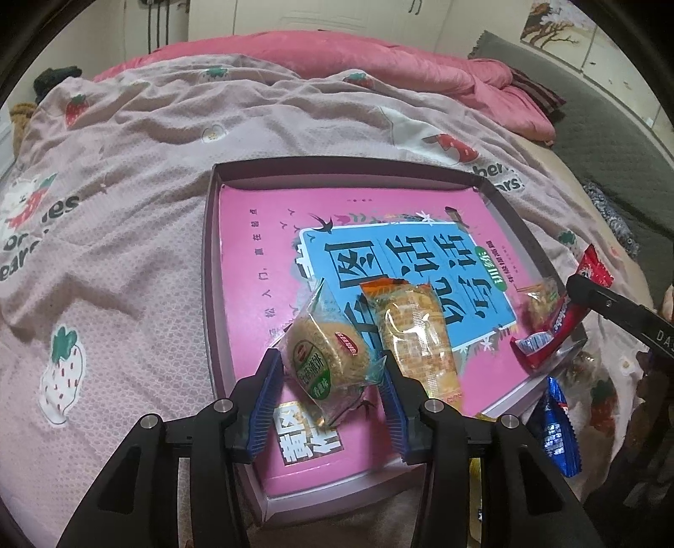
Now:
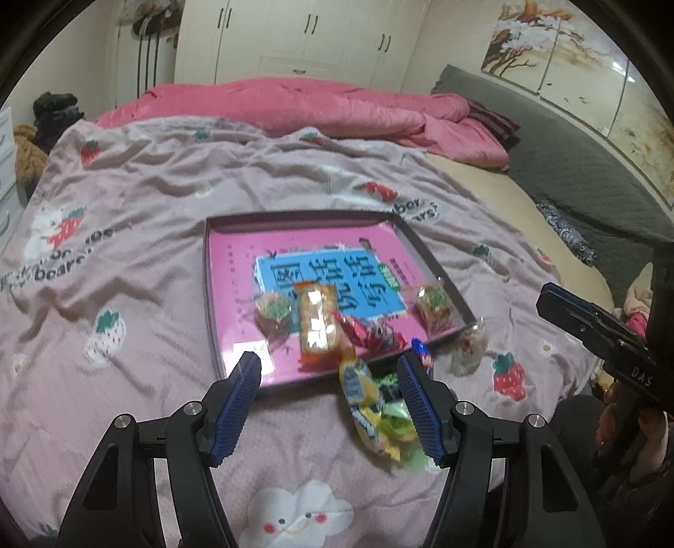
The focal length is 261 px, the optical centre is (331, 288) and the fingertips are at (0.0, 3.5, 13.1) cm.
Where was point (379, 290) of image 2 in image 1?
[484, 290]
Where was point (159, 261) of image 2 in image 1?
[135, 242]
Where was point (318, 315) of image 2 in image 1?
[419, 337]
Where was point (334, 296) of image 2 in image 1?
[433, 301]
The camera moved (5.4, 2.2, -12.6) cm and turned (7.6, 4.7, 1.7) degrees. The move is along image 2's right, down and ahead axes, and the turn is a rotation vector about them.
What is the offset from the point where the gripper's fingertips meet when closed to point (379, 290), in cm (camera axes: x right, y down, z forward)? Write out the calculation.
Same point in image 1: (484, 290)
Lens distortion: too large to triangulate
Estimated depth ≈ 33.0 cm
Right of the camera = (x - centre x) * depth / focal length = (379 - 331) * 33.0 / 261 = 6.1 cm
Down from the camera = (y - centre y) * depth / focal length = (290 - 288) * 33.0 / 261 = 0.3 cm
Offset = (right, down, depth) - fingertips = (6.1, 0.3, 33.0) - (0.0, 3.5, 13.1) = (6.1, -3.2, 19.9) cm
Is that point where the fingertips would close? no
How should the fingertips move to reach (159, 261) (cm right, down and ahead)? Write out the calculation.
Same point in image 1: (135, 242)
Lens distortion: noticeable, but triangulation still works here
With the camera's turn undone = (135, 242) rotated by (-7.6, -4.7, -1.7) degrees = (101, 282)
Shift in x = 101 - 159 = -58 px
Pixels from centre = 101 - 331 = -230 px
Depth = (focal length * move right - pixels from centre * move ahead) / shift = (261 * 5.4 - (-230) * (-12.6)) / (-58) = (1409.4 - 2898) / (-58) = -1488.6 / (-58) = 25.7 cm
Right of the camera ≈ -20.3 cm
Down from the camera ≈ -3.2 cm
Offset = (right, down, depth) - fingertips = (-20.3, -3.2, 25.7) - (0.0, 3.5, 13.1) = (-20.3, -6.7, 12.6) cm
Is that point where the fingertips would close? no
